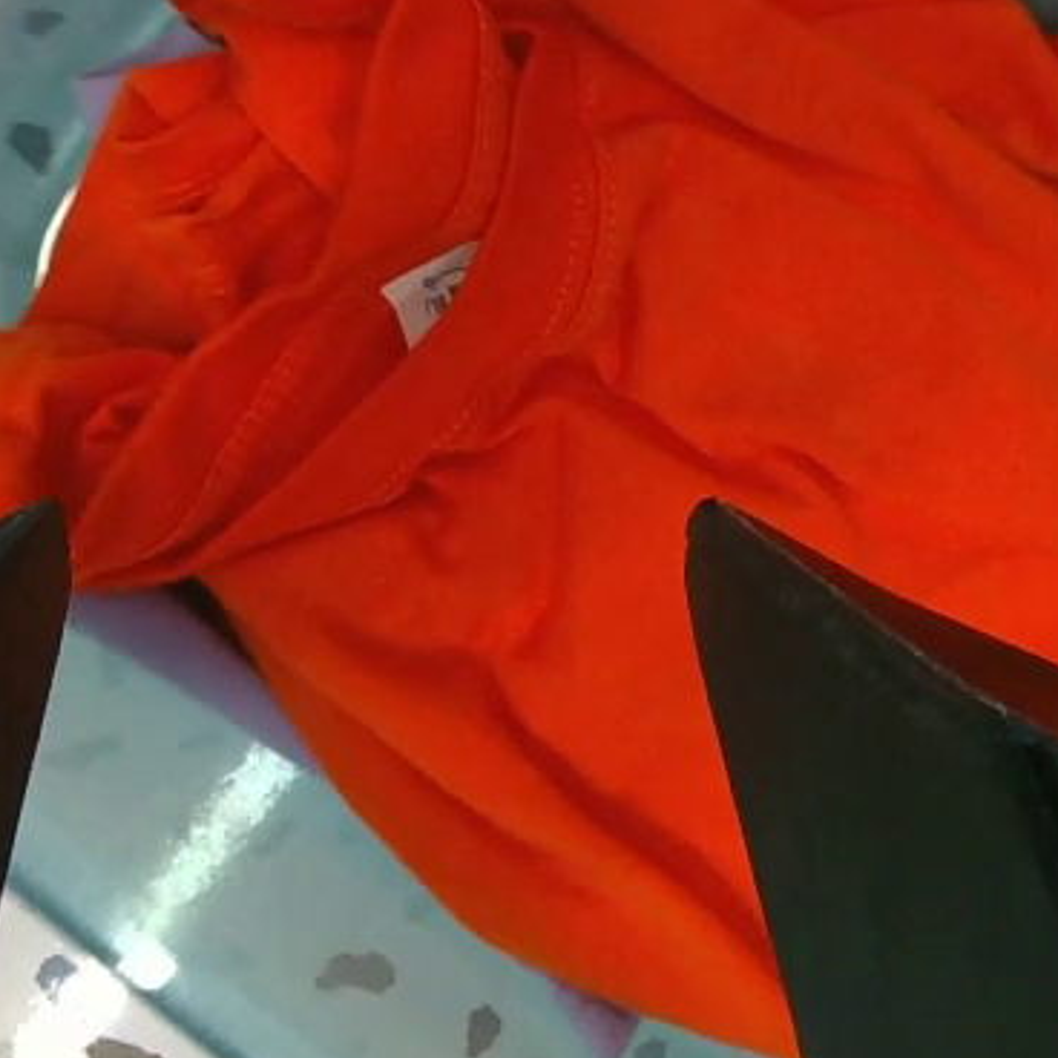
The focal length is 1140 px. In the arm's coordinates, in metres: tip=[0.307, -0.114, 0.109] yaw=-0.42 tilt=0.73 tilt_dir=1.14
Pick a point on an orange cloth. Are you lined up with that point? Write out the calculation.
Orange cloth: at (838, 263)
Where the gripper would land if it went straight down: (375, 446)
Error right in the image ≈ 0.081 m
Error up in the image ≈ 0.034 m
Image right, in the arm's axes = (cos(yaw), sin(yaw)) = (cos(-0.42), sin(-0.42)) = (0.913, -0.408)
Image up, in the arm's axes = (-sin(yaw), cos(yaw)) = (0.408, 0.913)
Move = error right * image right + error up * image up = 0.081 * (0.913, -0.408) + 0.034 * (0.408, 0.913) = (0.088, -0.002) m
New position = tip + move = (0.307, -0.114) + (0.088, -0.002) = (0.395, -0.116) m
Distance to move = sqrt(0.088^2 + (-0.002)^2) = 0.088 m
Lined up (within 0.02 m)? 0.088 >= 0.02, so no
